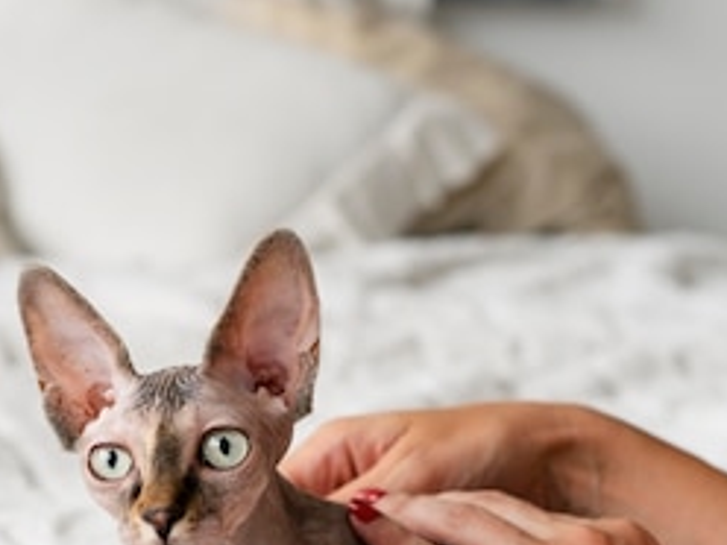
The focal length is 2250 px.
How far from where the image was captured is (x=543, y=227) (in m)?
2.84

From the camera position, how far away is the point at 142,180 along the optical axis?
2527 mm

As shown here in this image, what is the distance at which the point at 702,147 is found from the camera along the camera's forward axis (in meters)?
3.70

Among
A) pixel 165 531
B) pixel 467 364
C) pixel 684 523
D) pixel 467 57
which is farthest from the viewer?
pixel 467 57

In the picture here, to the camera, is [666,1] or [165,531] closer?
[165,531]

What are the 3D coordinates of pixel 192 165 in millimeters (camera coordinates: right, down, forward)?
(-194, -121, 2538)

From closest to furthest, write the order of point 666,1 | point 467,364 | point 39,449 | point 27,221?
point 39,449, point 467,364, point 27,221, point 666,1

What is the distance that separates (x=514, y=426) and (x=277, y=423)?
0.99ft

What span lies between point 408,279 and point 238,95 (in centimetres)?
42

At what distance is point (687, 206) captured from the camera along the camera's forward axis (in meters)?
3.71

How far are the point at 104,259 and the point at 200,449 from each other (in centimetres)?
160

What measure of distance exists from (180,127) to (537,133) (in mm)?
535

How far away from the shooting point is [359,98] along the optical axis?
2.68m

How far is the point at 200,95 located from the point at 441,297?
50 centimetres

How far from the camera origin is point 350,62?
2747 mm

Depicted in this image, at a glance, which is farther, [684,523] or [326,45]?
[326,45]

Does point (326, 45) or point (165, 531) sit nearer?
point (165, 531)

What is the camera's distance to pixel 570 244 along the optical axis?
2678 millimetres

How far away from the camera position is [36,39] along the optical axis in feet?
8.74

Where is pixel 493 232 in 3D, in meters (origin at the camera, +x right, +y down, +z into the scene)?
(0.16, -0.05, 2.80)

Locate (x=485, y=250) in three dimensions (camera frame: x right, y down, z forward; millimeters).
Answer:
(135, -24, 2530)

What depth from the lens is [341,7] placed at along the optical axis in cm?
302

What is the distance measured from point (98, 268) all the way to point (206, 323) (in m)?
0.35
